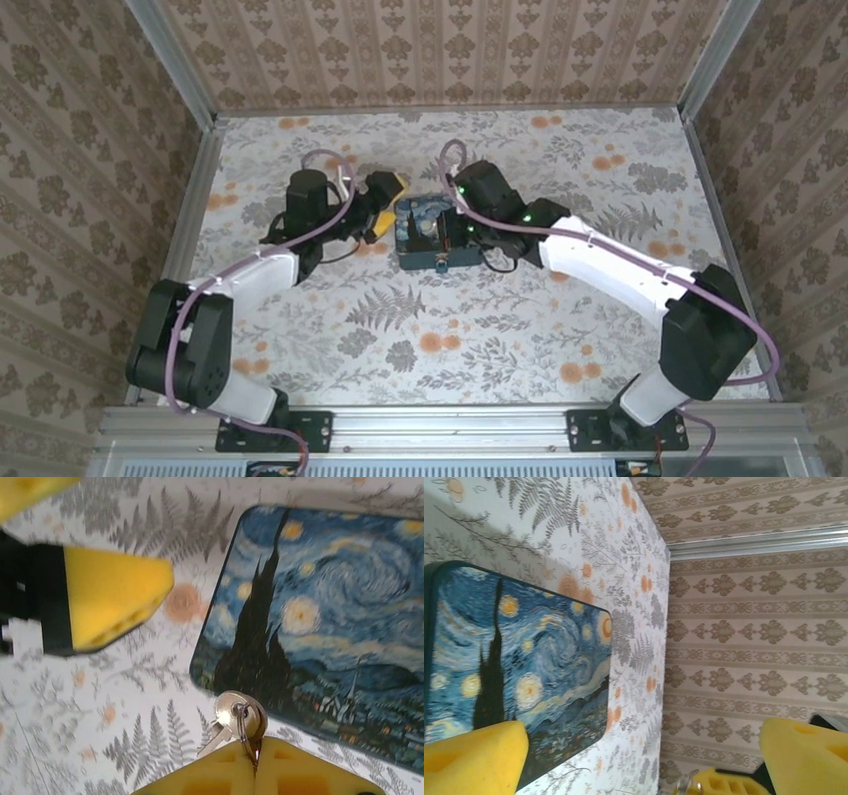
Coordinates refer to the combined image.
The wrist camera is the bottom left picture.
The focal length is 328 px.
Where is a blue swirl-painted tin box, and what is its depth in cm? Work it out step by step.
Pixel: (373, 640)
Edges: (349, 746), (371, 516)
Span in pixels = √((371 - 349)² + (746 - 516)²) = 231 px
Physical span ≈ 12.7 cm
Depth = focal length × physical span / span in pixels = 328 × 12.7 / 231 = 18.0 cm
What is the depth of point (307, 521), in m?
0.200
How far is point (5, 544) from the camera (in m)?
0.157
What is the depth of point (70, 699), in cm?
34.1
